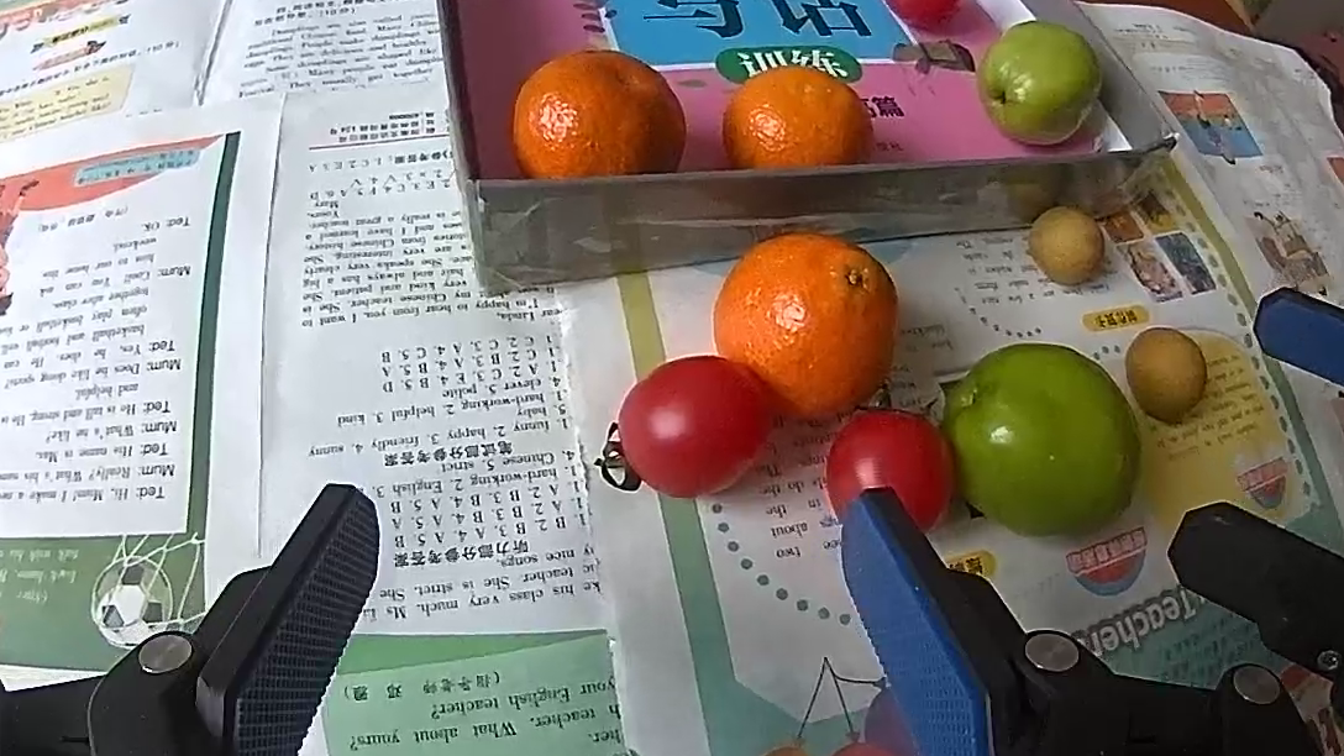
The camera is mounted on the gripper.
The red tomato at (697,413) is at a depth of six inches.
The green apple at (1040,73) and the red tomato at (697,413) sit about six inches from each other.
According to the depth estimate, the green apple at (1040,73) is eight inches from the camera.
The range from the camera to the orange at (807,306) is six inches.
